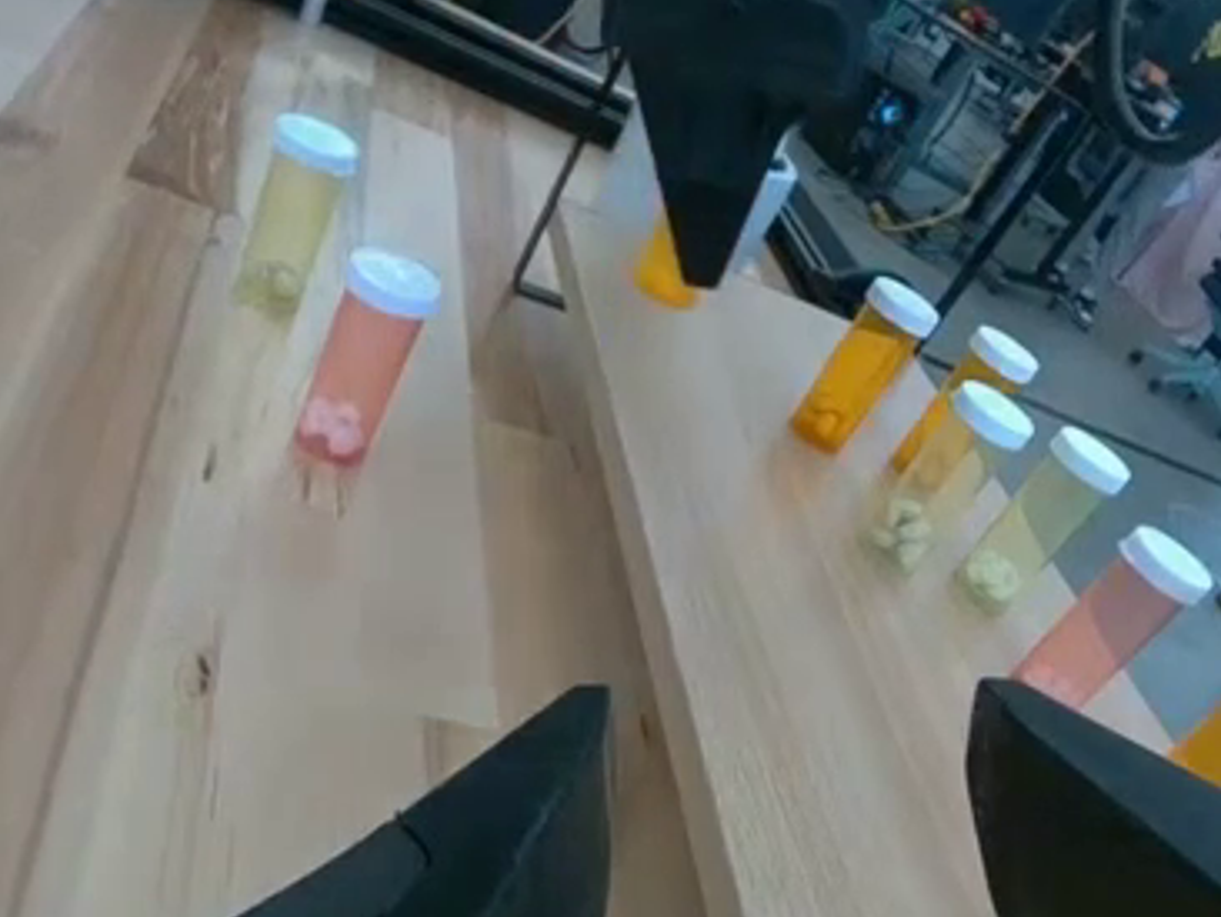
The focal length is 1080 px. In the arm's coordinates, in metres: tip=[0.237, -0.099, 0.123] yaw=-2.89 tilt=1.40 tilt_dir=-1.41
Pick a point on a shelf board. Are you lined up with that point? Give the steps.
Shelf board: pixel (715, 675)
Going straight down, the gripper lands: below the image
Offset right in the image ≈ 0.039 m
Offset up in the image ≈ 0.126 m
Image right, in the arm's axes = (cos(yaw), sin(yaw)) = (cos(-2.89), sin(-2.89)) = (-0.969, -0.249)
Image up, in the arm's axes = (-sin(yaw), cos(yaw)) = (0.249, -0.969)
Move = offset right * image right + offset up * image up = 0.039 * (-0.969, -0.249) + 0.126 * (0.249, -0.969) = (-0.006, -0.132) m
Goal = tip + move = (0.237, -0.099) + (-0.006, -0.132) = (0.231, -0.231) m
Distance to move = sqrt((-0.006)^2 + (-0.132)^2) = 0.132 m
Lined up (within 0.02 m)? 0.132 >= 0.02, so no
